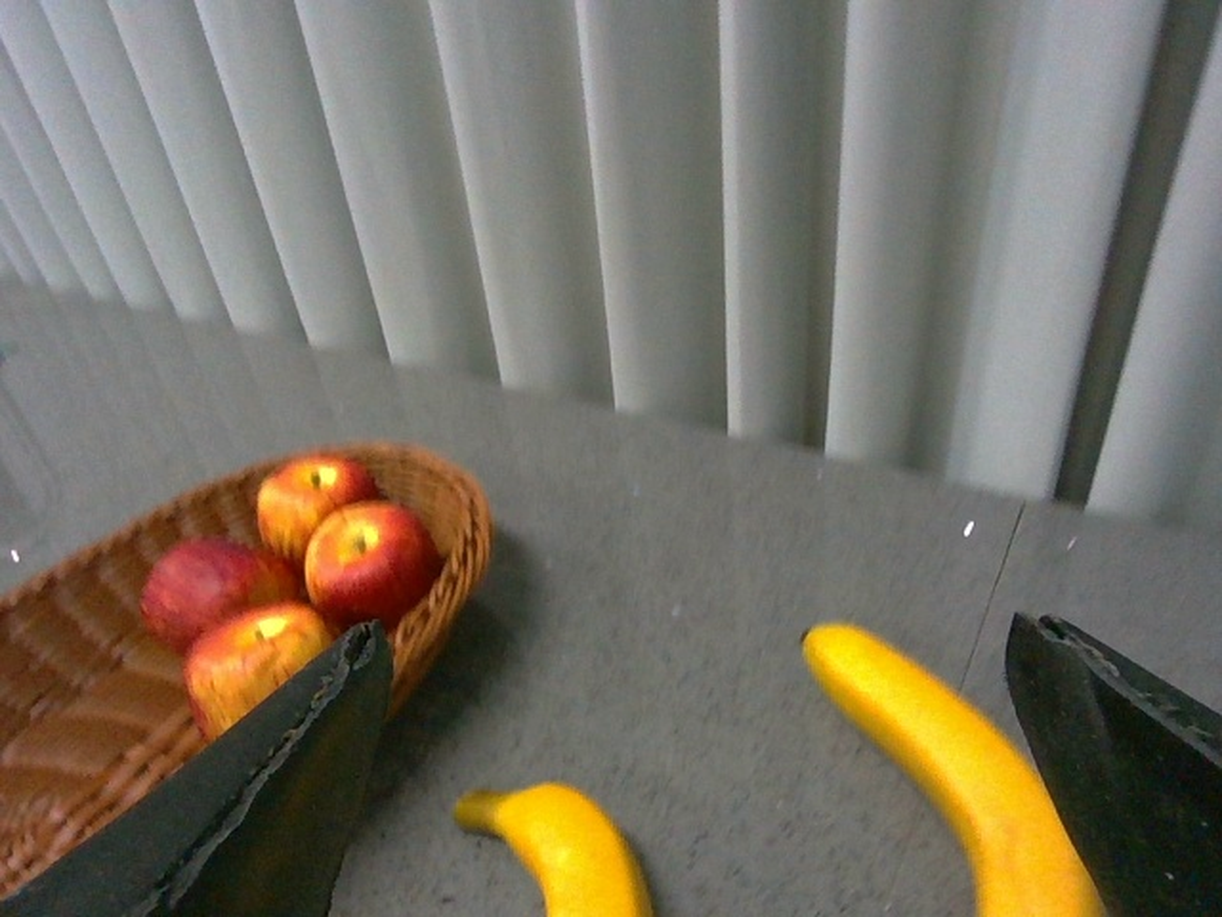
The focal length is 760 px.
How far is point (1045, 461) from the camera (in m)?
0.491
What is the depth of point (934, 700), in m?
0.332
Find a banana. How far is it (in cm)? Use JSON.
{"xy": [566, 841], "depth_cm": 29.5}
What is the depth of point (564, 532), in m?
0.550
